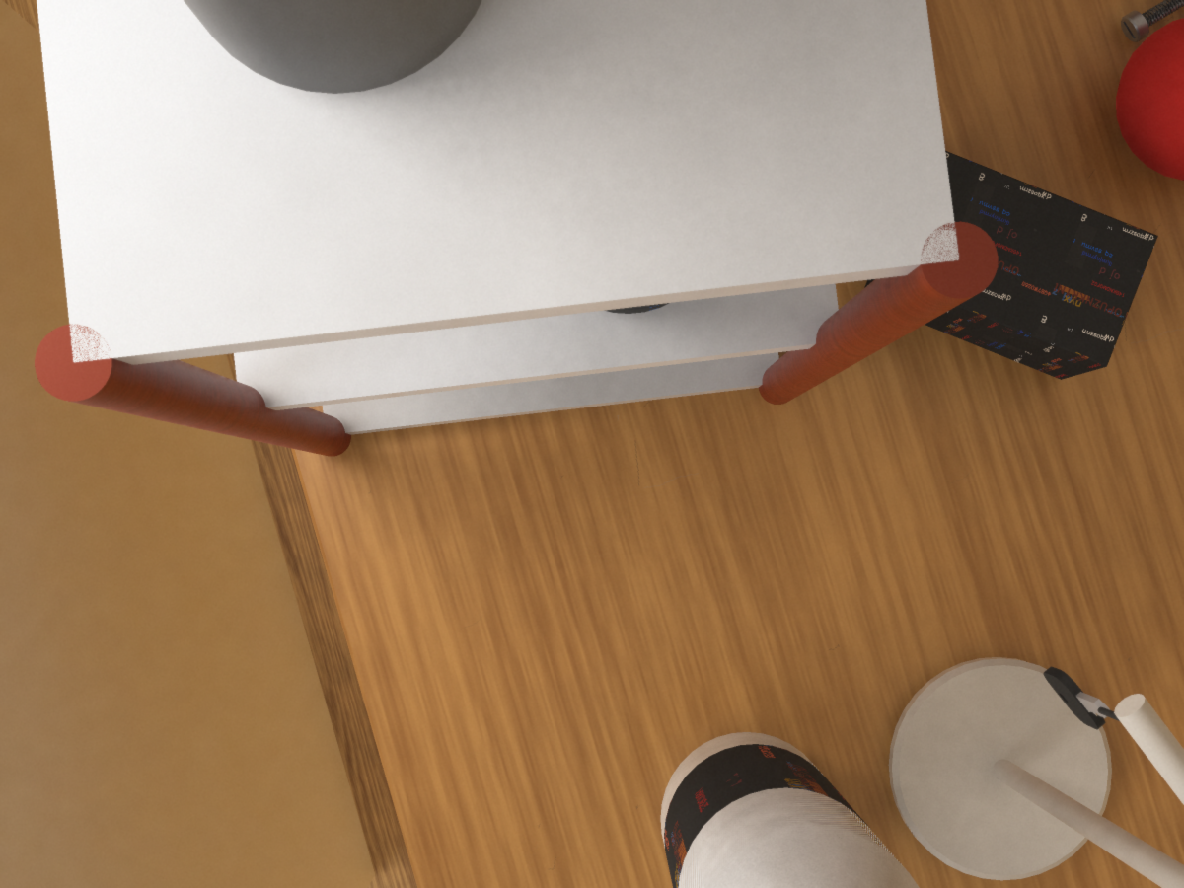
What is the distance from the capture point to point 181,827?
1.052 metres

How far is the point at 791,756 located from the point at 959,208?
0.884ft

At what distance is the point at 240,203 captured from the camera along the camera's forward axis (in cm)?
38.9

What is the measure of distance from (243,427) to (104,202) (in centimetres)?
16.9

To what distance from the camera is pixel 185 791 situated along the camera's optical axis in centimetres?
108.3

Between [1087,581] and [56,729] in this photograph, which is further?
[56,729]

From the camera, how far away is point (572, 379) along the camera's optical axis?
0.753m

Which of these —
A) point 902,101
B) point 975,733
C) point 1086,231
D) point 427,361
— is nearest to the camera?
point 902,101

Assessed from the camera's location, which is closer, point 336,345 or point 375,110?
point 375,110

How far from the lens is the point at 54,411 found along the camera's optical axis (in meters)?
1.046

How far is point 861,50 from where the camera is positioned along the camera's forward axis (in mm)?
391

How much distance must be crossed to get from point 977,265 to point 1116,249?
350 millimetres

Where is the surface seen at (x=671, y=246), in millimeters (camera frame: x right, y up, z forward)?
(21, 51, 389)

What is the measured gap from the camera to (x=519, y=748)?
0.763 m

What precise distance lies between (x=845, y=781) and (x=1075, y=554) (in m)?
0.166

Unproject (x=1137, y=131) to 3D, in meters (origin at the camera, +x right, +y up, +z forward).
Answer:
(0.267, 0.153, 0.732)

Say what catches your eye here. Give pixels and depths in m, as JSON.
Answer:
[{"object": "key", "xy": [1076, 698], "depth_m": 0.450}]

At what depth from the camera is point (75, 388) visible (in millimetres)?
387
